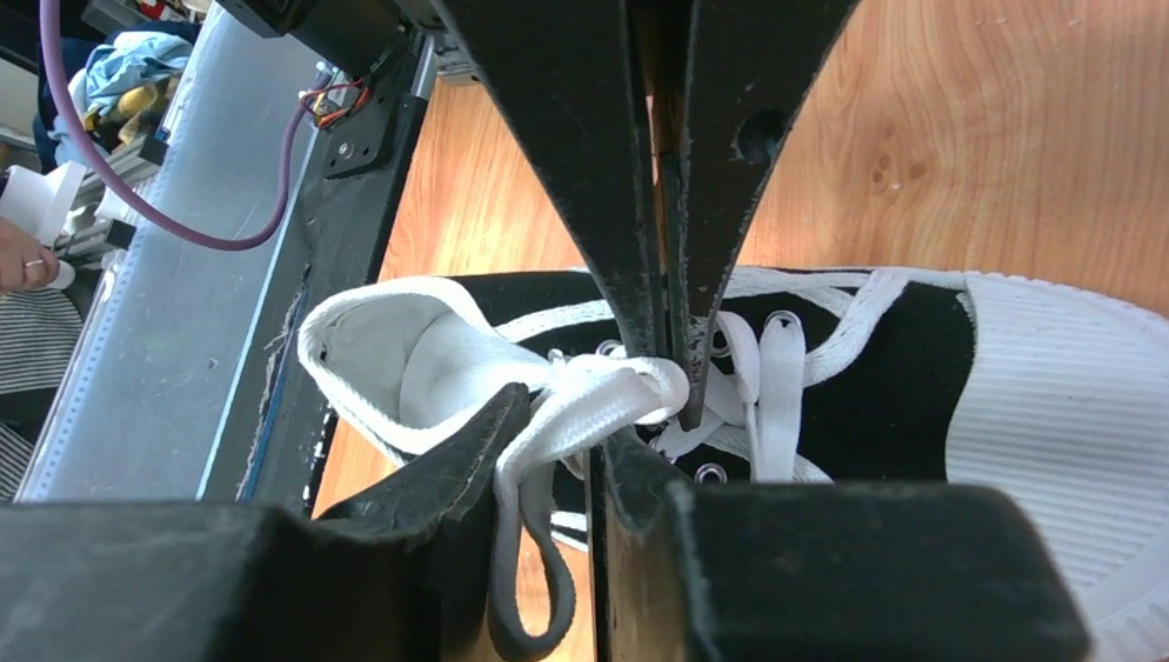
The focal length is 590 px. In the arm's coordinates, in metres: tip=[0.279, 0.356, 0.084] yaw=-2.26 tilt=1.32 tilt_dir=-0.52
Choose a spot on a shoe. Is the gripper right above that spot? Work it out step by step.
Shoe: pixel (903, 373)
Going straight down, the gripper lands at: (675, 445)
Gap right in the picture ≈ 0.077 m
Gap up in the picture ≈ 0.000 m
Picture right, in the arm's axes = (cos(yaw), sin(yaw)) = (cos(-2.26), sin(-2.26)) = (-0.636, -0.772)
Picture up, in the arm's axes = (-sin(yaw), cos(yaw)) = (0.772, -0.636)
Move = gap right × picture right + gap up × picture up = 0.077 × (-0.636, -0.772) + 0.000 × (0.772, -0.636) = (-0.049, -0.059) m
Goal = tip + move = (0.279, 0.356) + (-0.049, -0.059) = (0.230, 0.297) m
Distance to move = √((-0.049)² + (-0.059)²) = 0.077 m
Lined up (within 0.02 m)? 0.077 ≥ 0.02, so no
